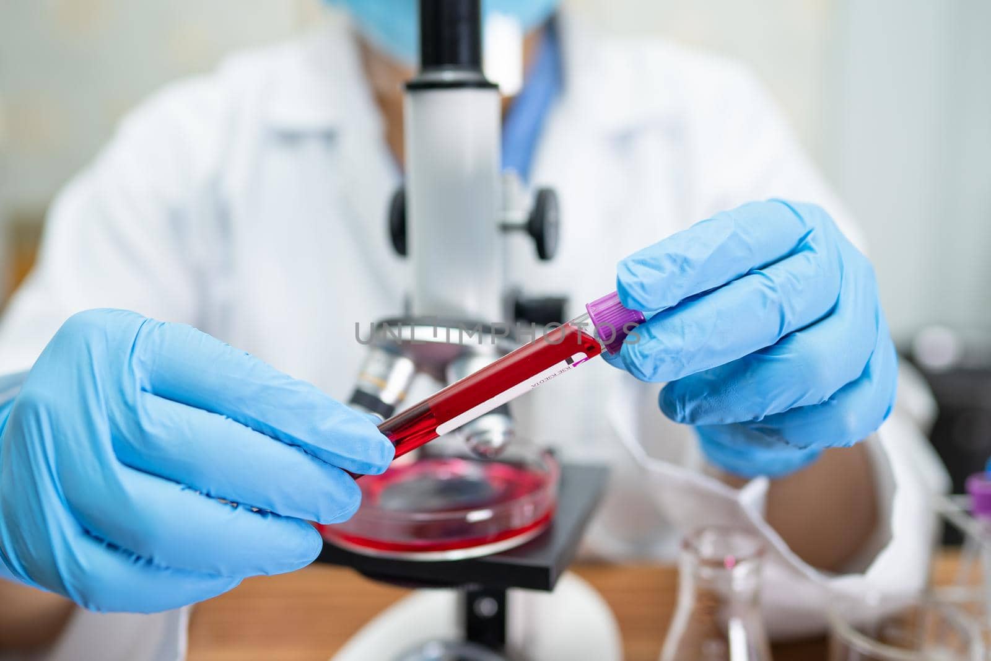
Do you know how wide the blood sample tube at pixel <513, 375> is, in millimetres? 13 mm
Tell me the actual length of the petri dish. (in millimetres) 87 mm
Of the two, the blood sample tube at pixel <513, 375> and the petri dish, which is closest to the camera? the blood sample tube
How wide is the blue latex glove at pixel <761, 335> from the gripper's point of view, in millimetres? 97 mm
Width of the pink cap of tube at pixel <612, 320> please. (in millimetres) 15 mm
